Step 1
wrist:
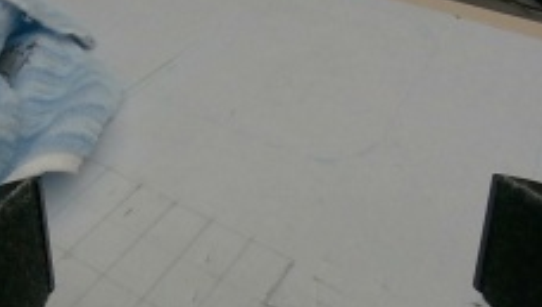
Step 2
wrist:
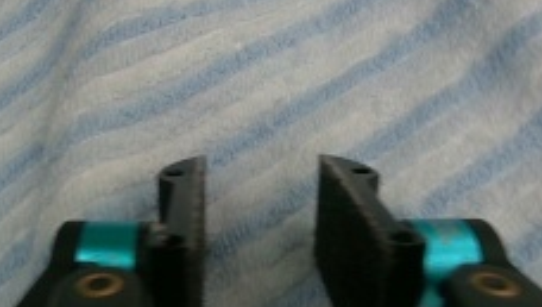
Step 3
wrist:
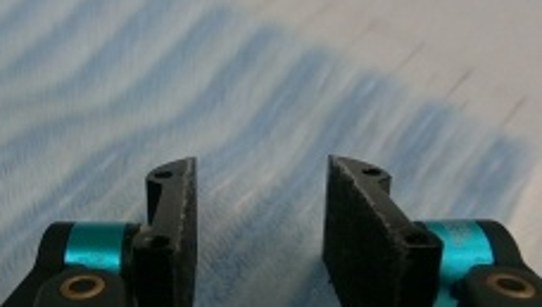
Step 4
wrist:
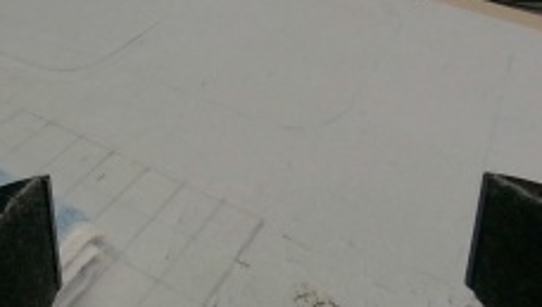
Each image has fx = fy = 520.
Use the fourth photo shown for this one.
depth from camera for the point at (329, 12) 14.3 inches
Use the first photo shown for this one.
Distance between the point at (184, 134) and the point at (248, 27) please 4.8 inches
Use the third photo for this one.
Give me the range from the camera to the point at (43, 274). 2.8 inches
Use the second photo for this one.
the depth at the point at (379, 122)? 5.4 inches
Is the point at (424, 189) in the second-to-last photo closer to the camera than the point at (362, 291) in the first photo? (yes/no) Yes
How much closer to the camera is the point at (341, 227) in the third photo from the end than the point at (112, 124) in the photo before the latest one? 2.9 inches
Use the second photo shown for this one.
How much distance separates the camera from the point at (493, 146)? 5.2 inches
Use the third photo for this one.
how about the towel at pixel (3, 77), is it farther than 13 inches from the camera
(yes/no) No
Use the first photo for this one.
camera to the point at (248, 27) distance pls 14.0 inches
